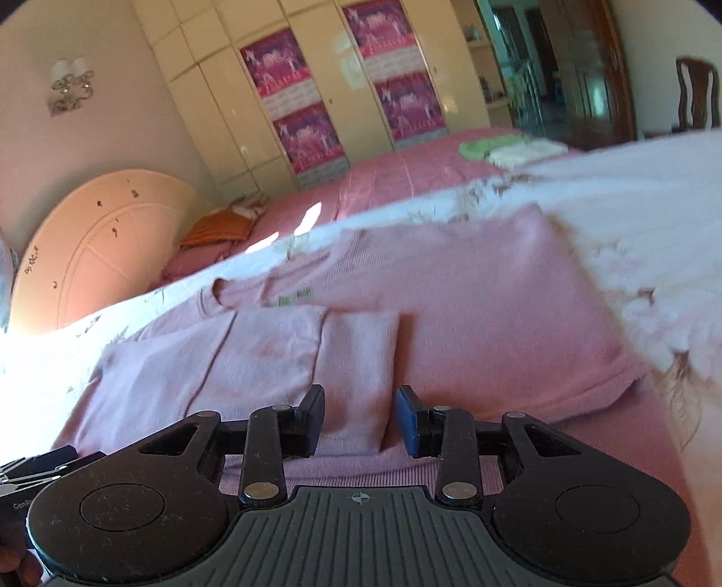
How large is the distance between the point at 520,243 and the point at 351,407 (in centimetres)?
16.8

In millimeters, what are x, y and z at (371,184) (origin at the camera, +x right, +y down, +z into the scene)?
(40, -532, 1334)

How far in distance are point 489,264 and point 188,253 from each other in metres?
1.639

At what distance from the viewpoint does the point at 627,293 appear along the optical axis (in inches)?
6.30

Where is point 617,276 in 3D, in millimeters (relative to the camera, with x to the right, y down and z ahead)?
(167, -23, 173)

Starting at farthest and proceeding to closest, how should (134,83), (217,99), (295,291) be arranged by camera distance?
(217,99)
(134,83)
(295,291)

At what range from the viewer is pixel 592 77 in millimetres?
1820

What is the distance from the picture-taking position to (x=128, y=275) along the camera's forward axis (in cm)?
126.5

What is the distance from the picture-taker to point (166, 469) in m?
0.058

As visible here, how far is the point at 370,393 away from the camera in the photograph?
6.97 inches

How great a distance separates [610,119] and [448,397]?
3.163 meters

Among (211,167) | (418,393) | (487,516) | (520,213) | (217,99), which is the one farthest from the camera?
(211,167)

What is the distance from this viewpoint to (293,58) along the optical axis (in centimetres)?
175.3

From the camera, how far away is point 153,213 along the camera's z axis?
149.5cm

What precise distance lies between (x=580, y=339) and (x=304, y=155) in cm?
238.6

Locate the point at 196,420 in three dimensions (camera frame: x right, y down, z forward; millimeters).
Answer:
(-46, 30, 82)

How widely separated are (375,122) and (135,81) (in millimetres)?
1691

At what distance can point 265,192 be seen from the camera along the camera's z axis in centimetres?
233.5

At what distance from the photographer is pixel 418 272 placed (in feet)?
0.817

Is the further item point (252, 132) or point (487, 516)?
point (252, 132)

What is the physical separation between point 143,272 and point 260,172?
124.8 centimetres

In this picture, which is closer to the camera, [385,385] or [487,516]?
[487,516]

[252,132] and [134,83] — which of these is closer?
[134,83]
